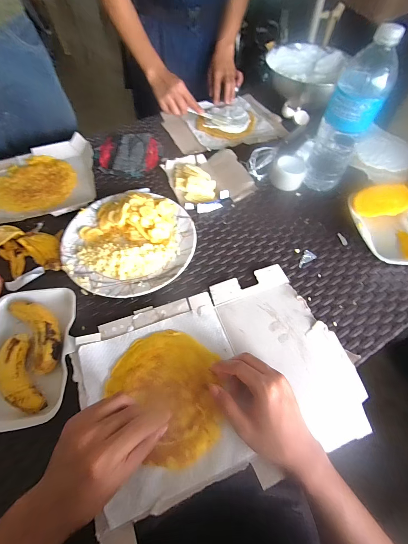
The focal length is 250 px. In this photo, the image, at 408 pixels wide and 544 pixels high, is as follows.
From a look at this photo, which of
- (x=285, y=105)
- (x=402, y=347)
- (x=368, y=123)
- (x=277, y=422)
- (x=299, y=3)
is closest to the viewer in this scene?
(x=277, y=422)

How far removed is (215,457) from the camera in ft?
0.97

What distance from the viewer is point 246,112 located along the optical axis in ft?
2.18

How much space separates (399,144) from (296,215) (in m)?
0.38

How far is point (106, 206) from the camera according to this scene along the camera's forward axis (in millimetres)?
475

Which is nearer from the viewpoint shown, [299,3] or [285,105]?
[285,105]

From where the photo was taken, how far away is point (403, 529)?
2.696 feet

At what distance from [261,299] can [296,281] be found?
0.243 feet

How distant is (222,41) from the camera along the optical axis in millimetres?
672

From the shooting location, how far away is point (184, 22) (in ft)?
2.08

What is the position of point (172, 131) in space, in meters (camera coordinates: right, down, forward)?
(-0.077, -0.342, 0.621)

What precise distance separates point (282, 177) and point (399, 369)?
1.04m

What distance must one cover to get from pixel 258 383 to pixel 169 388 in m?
0.12

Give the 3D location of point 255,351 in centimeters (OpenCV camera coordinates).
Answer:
(7.4, 11.4, 36.6)

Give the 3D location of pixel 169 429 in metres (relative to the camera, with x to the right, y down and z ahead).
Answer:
(-0.042, 0.191, 0.308)

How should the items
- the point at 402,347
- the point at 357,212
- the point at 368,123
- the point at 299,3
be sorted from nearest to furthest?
the point at 368,123, the point at 357,212, the point at 402,347, the point at 299,3

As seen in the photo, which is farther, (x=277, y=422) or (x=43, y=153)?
(x=43, y=153)

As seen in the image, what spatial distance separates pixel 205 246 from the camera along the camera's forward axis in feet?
1.52

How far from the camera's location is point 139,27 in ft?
1.88

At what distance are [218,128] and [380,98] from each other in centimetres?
34.7

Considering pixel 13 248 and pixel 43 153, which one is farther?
pixel 43 153

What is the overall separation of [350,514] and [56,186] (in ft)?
2.22

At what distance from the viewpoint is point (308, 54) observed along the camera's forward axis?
70.2cm
